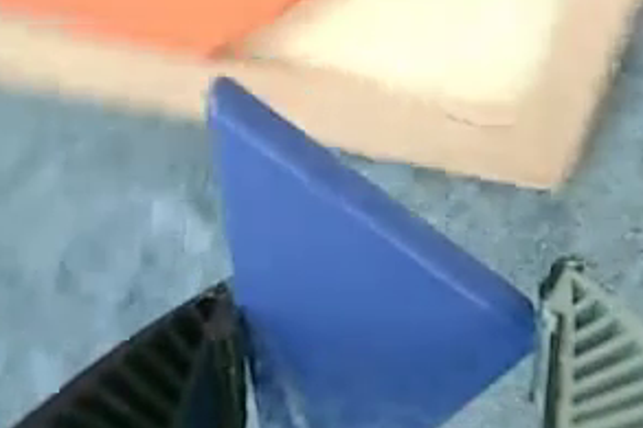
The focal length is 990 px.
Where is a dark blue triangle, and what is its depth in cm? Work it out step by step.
Pixel: (380, 328)
Edge pixels: (244, 314), (488, 268)
Apparent size = √((488 - 244)² + (314 - 268)²) = 248 px
Physical size ≈ 2.9 cm
Depth = focal length · physical size / apparent size = 990 · 2.9 / 248 = 11.6 cm
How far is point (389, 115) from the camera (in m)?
0.146
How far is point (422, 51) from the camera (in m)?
0.148
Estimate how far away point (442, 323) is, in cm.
11.5
